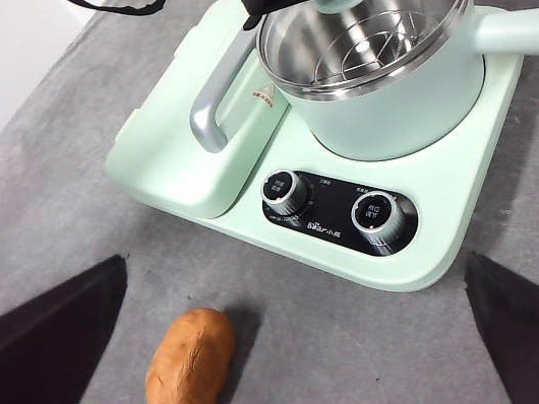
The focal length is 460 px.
**Question:** In 3D, how far are the fingertips from the potato at [190, 361]? In mm, please.
**Answer:** 268

